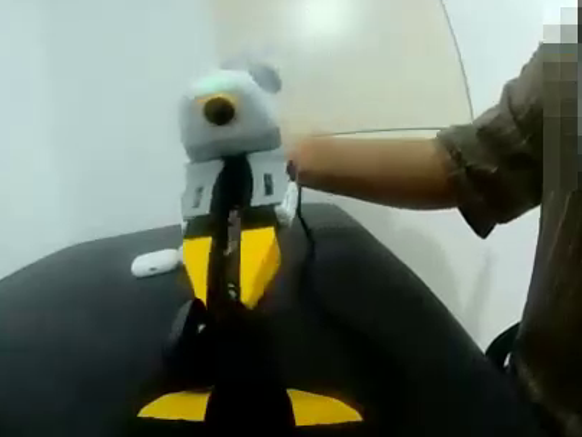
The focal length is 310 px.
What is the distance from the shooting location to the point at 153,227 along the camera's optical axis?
26.77 inches

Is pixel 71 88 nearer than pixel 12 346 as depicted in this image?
No

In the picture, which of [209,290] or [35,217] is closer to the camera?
[209,290]

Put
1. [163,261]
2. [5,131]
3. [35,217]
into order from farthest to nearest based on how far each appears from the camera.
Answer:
[35,217] → [5,131] → [163,261]

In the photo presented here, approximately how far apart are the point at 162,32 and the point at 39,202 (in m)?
0.52

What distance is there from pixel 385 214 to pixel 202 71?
0.53 m

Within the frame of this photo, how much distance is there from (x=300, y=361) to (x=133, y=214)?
655mm

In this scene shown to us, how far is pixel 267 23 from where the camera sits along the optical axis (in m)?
0.60

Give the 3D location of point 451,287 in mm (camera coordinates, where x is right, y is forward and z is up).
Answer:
(444, 737, -174)

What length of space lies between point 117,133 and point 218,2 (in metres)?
0.40

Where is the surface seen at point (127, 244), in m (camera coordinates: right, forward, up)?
(-0.312, 0.525, -0.045)

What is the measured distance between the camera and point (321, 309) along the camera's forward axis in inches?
8.05

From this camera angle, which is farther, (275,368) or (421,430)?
(275,368)

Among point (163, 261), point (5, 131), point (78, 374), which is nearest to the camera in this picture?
point (78, 374)

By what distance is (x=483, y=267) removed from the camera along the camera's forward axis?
0.73 m

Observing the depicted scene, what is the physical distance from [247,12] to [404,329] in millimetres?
714

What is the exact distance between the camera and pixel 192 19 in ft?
1.92

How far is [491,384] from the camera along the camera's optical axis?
104 millimetres

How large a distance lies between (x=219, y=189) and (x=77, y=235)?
0.68m

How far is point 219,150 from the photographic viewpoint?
230mm

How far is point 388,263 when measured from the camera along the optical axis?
27.5 cm

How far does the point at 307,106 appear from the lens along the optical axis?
0.65 meters

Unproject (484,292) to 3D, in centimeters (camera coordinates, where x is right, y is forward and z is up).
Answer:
(57.7, 74.8, -19.4)
